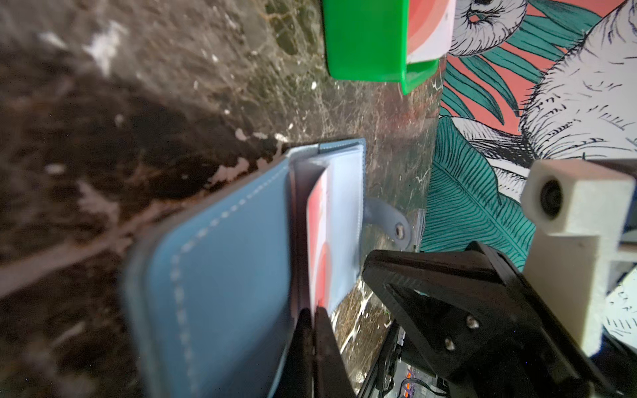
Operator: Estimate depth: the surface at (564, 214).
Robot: About 0.098 meters from the camera.
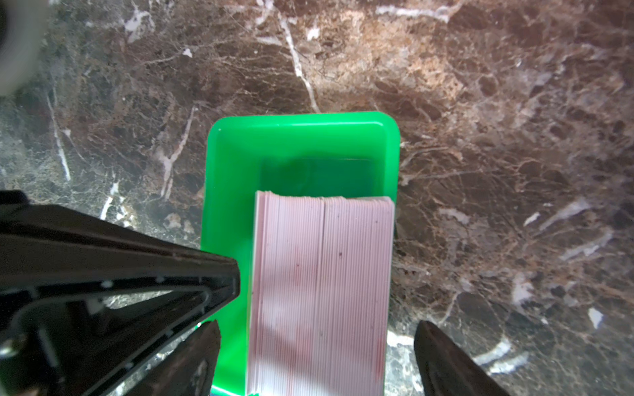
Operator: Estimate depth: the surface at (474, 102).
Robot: About 0.127 meters from the camera.
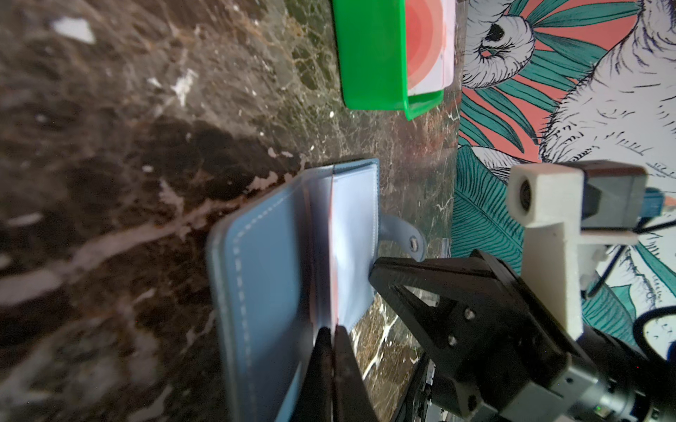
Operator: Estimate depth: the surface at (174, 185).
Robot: About 0.068 meters from the camera.
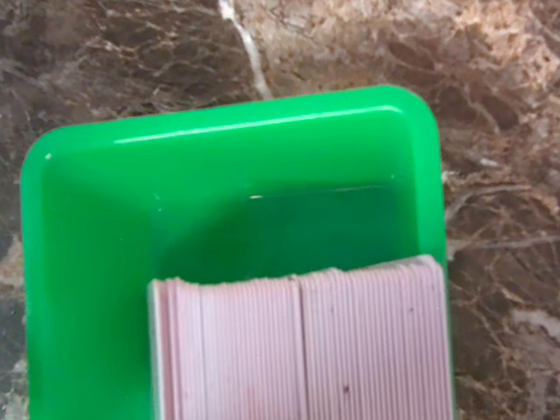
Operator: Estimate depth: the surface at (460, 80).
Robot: About 0.143 meters from the camera.
